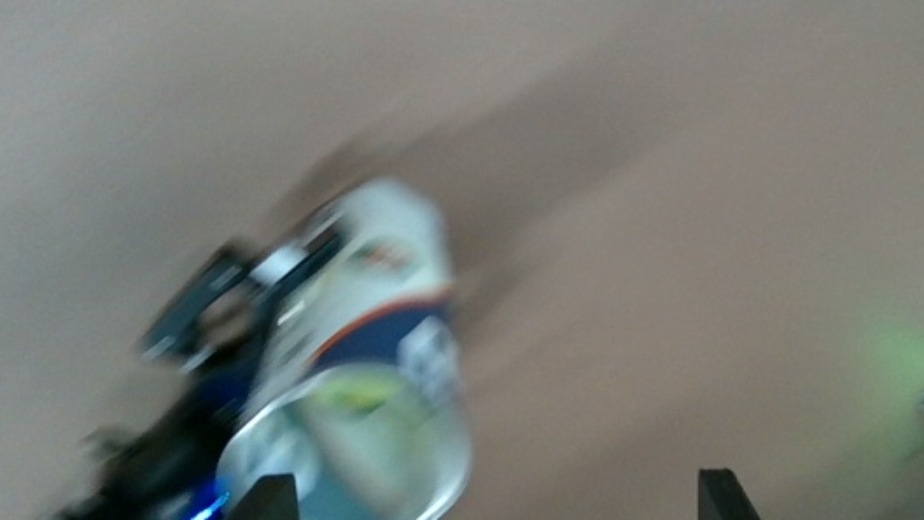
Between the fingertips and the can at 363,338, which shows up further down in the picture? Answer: The fingertips.
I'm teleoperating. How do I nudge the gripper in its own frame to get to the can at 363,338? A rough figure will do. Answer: 64 millimetres to the left, 3 millimetres up and 120 millimetres forward.
